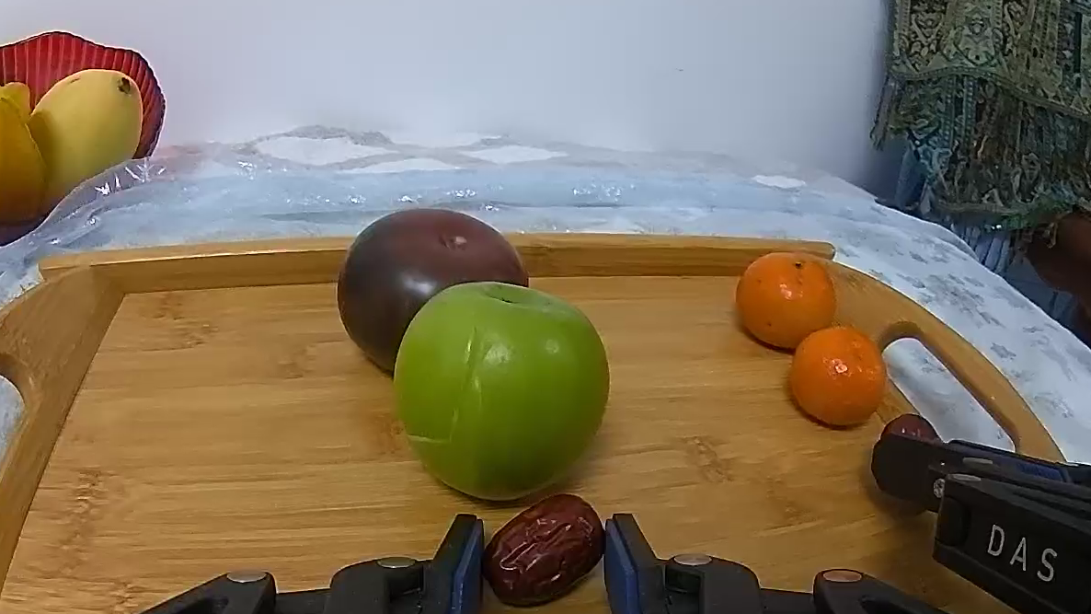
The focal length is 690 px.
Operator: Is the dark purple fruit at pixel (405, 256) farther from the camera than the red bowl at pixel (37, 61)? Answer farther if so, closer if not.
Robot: closer
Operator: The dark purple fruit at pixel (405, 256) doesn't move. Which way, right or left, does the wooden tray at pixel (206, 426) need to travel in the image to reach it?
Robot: right
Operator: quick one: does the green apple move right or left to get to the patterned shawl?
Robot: right
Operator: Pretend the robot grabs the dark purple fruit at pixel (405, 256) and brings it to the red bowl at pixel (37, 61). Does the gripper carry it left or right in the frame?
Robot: left
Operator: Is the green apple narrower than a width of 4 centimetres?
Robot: no
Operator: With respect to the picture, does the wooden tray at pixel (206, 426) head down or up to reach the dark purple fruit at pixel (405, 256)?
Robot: up
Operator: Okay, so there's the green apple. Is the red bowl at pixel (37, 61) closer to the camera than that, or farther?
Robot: farther
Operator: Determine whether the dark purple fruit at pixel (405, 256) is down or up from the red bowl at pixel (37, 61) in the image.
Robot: down
